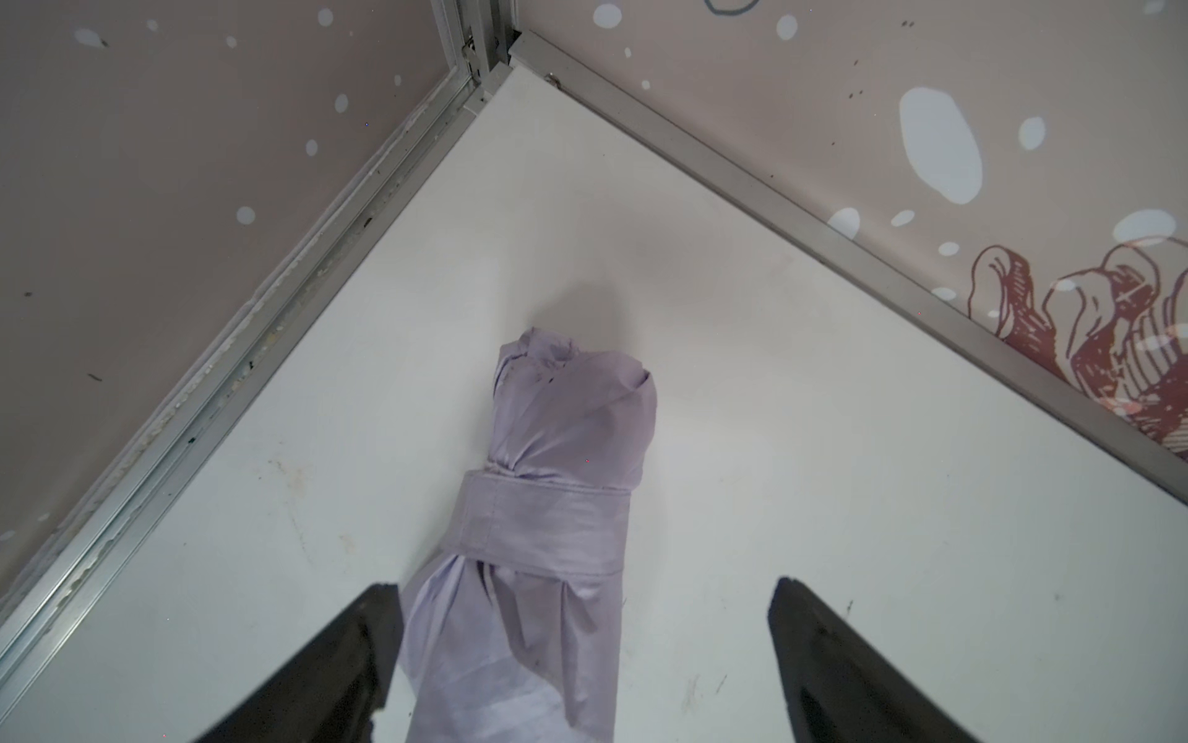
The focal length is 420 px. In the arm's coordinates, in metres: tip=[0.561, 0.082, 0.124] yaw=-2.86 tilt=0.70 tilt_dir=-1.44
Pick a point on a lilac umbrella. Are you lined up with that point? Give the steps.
Lilac umbrella: at (513, 610)
Spot straight below the gripper: (570, 552)
Error right in the picture ≈ -0.019 m
Error up in the picture ≈ -0.019 m
Picture right, in the arm's axes = (cos(yaw), sin(yaw)) = (cos(-2.86), sin(-2.86)) = (-0.961, -0.278)
Picture up, in the arm's axes = (-sin(yaw), cos(yaw)) = (0.278, -0.961)
Move = error right · picture right + error up · picture up = -0.019 · (-0.961, -0.278) + (-0.019) · (0.278, -0.961) = (0.013, 0.024) m
New position = tip + move = (0.561, 0.082) + (0.013, 0.024) = (0.574, 0.106) m
Length of the move = √(0.013² + 0.024²) = 0.027 m
Lined up (within 0.02 m)? 0.027 ≥ 0.02, so no
